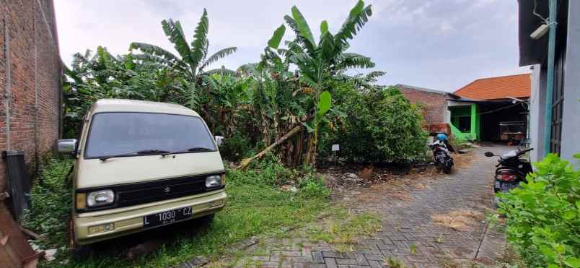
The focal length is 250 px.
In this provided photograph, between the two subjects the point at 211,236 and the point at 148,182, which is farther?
the point at 211,236

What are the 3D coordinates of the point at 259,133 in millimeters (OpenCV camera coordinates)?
(-1064, -25, 8555)

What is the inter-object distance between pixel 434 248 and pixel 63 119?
13.5m

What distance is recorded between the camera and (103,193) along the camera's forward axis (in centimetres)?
253

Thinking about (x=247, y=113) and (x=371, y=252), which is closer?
(x=371, y=252)

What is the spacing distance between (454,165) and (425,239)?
7303mm

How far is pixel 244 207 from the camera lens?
180 inches

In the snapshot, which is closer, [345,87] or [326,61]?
[326,61]

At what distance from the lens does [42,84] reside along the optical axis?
6508 millimetres

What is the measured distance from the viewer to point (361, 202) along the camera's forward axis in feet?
17.2

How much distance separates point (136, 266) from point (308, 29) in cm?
614

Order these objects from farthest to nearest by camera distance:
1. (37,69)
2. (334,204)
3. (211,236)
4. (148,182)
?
(37,69) > (334,204) > (211,236) > (148,182)

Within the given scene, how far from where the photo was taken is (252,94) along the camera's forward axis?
735 cm

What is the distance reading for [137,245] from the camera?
304cm

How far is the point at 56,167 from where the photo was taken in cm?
631

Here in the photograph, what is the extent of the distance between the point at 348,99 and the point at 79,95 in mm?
10710

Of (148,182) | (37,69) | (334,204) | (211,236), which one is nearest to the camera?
(148,182)

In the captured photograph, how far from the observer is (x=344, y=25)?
6223mm

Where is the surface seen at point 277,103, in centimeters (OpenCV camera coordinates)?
(-38, -90, 733)

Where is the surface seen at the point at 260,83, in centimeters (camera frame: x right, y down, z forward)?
(-87, -148, 720)

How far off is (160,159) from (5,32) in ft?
11.6

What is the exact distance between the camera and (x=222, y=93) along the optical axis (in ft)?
27.2

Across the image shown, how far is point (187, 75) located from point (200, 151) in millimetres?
5383
